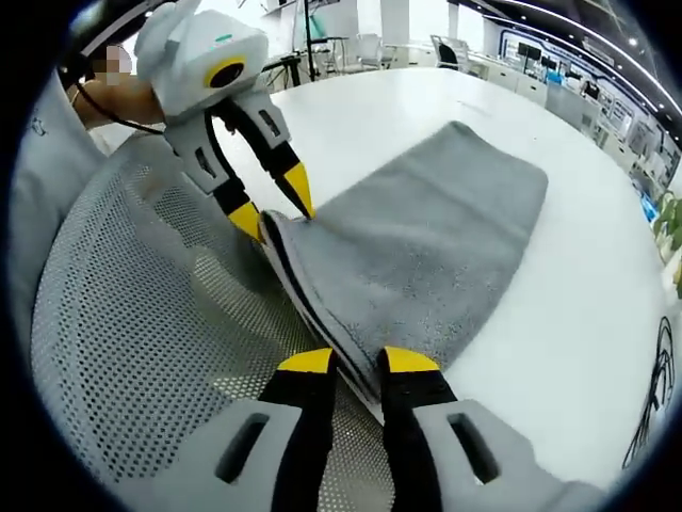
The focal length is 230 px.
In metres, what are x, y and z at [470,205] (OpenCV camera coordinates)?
(0.121, -0.046, 0.205)

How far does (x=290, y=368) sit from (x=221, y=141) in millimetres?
507

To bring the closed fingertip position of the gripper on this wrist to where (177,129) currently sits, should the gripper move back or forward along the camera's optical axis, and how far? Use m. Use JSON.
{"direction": "back", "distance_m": 0.023}

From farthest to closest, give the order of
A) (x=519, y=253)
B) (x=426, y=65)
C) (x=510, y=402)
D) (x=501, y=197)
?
(x=426, y=65) > (x=501, y=197) > (x=519, y=253) > (x=510, y=402)

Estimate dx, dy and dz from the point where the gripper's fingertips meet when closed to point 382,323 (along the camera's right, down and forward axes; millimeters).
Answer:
(9, -6, 17)

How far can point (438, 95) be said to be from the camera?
0.48m

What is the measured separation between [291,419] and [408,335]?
0.341 ft

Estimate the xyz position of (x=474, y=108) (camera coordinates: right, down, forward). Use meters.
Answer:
(0.315, -0.365, 0.432)

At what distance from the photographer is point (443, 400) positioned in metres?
0.06

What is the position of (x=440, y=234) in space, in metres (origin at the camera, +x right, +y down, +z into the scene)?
(0.077, -0.014, 0.186)

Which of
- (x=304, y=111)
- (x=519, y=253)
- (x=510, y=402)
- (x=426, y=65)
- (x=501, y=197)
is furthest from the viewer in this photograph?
(x=426, y=65)

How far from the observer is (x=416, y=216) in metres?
0.20

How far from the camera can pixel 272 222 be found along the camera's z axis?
15.7cm

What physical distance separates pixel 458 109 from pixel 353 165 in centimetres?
36.3

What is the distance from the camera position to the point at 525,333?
142mm

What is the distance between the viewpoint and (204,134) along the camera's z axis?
0.12 metres

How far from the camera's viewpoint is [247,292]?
170mm

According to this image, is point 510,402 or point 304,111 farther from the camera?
point 304,111

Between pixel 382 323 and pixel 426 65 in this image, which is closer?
pixel 382 323

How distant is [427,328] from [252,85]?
0.22 m

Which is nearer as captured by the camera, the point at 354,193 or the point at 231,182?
the point at 231,182

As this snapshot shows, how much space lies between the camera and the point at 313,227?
7.77 inches

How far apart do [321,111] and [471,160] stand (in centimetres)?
33.1

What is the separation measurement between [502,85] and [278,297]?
3063 mm

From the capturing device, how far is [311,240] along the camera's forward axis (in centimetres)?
18.9

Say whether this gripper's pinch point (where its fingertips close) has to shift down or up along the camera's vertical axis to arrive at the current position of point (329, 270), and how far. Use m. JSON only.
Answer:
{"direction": "up", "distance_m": 0.040}

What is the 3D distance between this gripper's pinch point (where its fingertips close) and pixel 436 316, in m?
0.05
